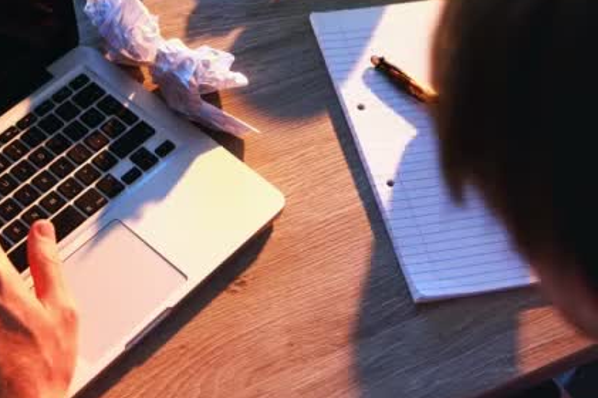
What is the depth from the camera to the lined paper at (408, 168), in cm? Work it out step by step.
Opposite edges: (372, 6), (471, 294)
Physical size parallel to the image plane ~ 27.9 cm
Apparent size = sqrt((471 - 372)**2 + (294 - 6)**2) = 305 px
Focal length ~ 970 px
Distance = focal length * physical size / apparent size = 970 * 27.9 / 305 = 88.7 cm
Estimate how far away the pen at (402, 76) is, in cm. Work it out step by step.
Opposite edges: (370, 57), (432, 101)
Physical size parallel to the image plane ~ 7.3 cm
Apparent size = sqrt((432 - 370)**2 + (101 - 57)**2) = 76 px
Distance = focal length * physical size / apparent size = 970 * 7.3 / 76 = 93.2 cm
